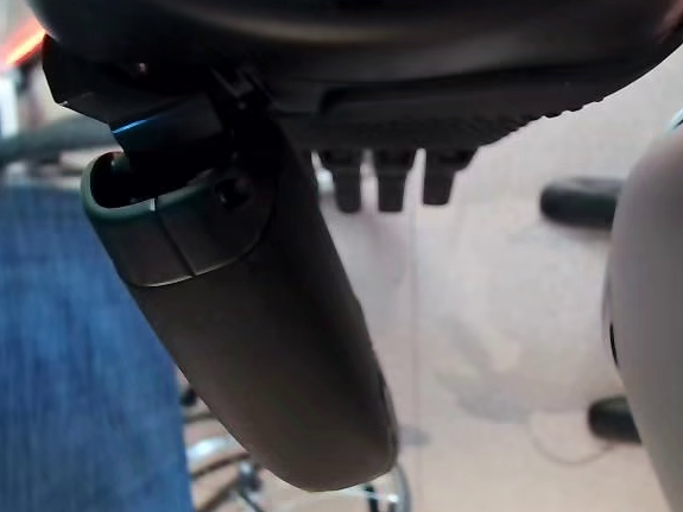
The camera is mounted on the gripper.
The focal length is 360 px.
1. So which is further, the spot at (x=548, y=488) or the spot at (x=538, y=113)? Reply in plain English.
The spot at (x=548, y=488).
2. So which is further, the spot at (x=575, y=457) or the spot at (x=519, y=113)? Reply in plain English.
The spot at (x=575, y=457).
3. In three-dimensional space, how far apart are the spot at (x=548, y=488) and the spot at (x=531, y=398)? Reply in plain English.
Roughly 15.4 cm.
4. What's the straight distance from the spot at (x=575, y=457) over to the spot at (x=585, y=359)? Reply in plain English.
Roughly 16.5 cm.
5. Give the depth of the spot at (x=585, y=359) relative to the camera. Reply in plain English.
It's about 55.0 cm away.
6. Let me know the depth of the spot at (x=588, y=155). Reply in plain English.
53.7 cm or so.
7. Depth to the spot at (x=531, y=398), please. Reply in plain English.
58.3 cm.
